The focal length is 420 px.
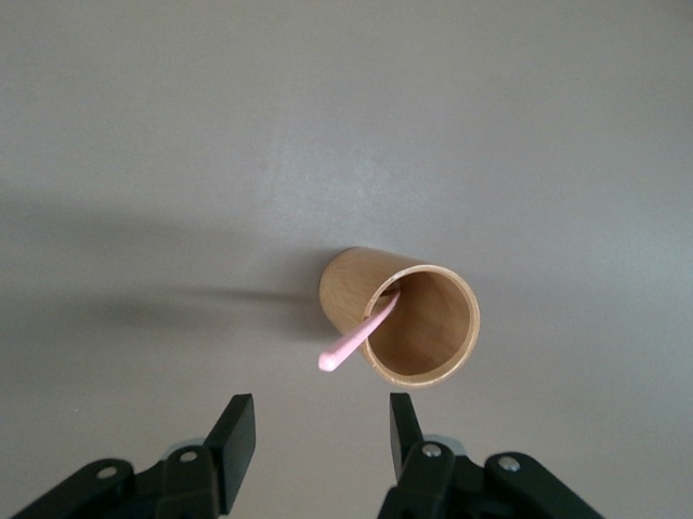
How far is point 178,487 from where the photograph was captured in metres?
0.099

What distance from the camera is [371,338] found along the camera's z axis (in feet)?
1.140

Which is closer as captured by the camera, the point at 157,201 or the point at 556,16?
the point at 157,201

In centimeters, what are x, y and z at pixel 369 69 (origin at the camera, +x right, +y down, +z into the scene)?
(1.8, -16.3, 35.5)

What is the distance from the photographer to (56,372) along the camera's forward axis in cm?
32.5

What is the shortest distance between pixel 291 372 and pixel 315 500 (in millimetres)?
133

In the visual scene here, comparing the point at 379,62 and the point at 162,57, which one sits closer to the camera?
the point at 162,57

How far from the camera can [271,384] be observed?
37.2 cm

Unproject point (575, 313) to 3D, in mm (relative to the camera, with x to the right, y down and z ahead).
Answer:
(244, 56, 448)

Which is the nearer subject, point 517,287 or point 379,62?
point 379,62

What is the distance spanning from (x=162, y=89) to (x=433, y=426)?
39.0 cm

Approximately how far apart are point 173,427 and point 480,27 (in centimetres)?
44.4

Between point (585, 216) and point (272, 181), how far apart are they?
32.2 centimetres

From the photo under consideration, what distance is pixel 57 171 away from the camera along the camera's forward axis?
30.6 centimetres

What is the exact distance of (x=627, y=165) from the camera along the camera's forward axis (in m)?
0.438

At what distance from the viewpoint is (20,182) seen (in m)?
0.301

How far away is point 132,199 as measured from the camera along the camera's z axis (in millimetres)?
322

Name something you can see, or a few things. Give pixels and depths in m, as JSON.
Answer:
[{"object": "pale pink chopstick", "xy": [358, 337], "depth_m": 0.215}, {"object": "orange-brown cup", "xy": [417, 324], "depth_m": 0.341}]
